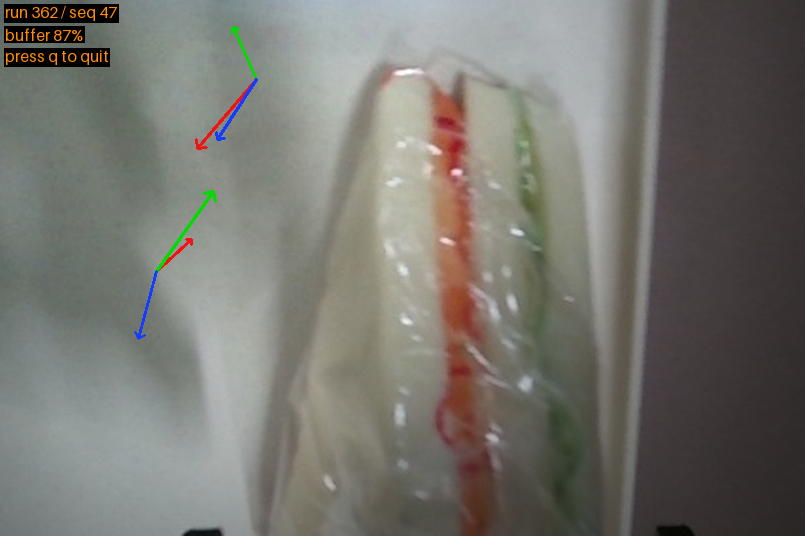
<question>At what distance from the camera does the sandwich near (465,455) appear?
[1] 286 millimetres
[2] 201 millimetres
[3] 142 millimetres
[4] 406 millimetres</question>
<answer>3</answer>
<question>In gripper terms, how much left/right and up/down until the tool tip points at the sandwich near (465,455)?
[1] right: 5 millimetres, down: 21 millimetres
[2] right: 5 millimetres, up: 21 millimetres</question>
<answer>2</answer>
